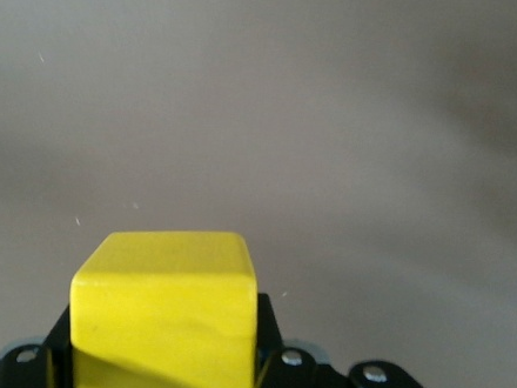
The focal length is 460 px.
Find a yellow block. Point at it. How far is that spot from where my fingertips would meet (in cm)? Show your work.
Where the fingertips would meet: pixel (175, 318), depth: about 16.4 cm
Yellow block: pixel (163, 302), depth: about 12.1 cm
Forward = object depth - fingertip depth = 12.1 - 16.4 = -4.3 cm
Right of the fingertips: about 0.0 cm
Down from the fingertips: about -2.0 cm
Distance = sqrt(forward^2 + right^2 + down^2) = sqrt((-4.3)^2 + 0.0^2 + (-2.0)^2) = 4.7 cm
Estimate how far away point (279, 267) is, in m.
0.391
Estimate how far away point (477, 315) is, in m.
0.388
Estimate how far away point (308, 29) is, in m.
0.365
